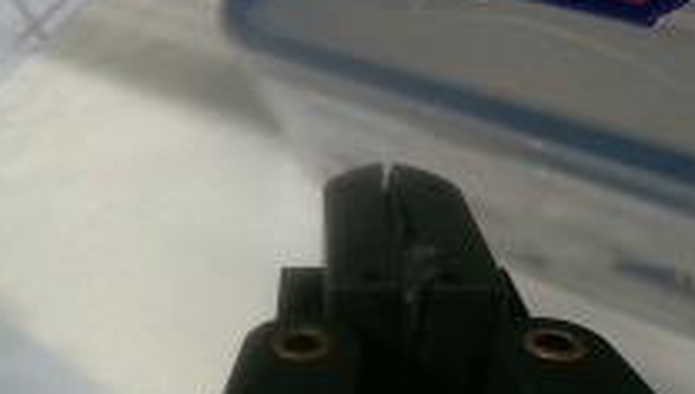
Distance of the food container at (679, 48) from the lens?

around 110 millimetres

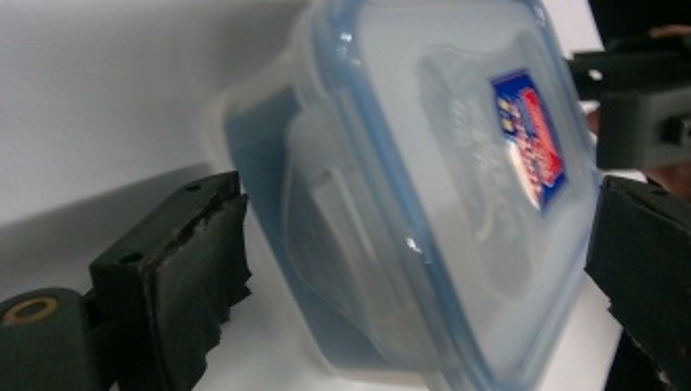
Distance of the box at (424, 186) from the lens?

around 80 millimetres

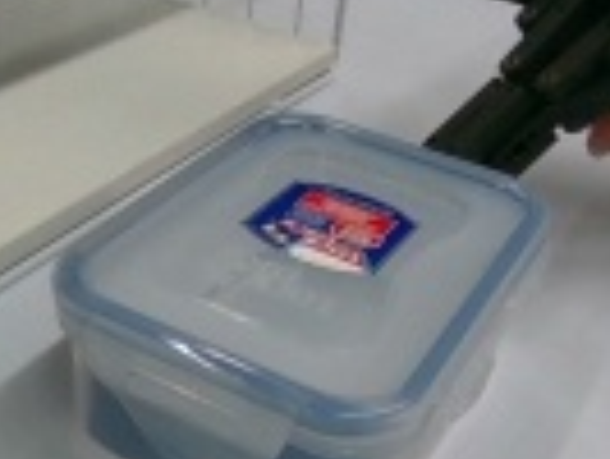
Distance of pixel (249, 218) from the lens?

around 253 millimetres

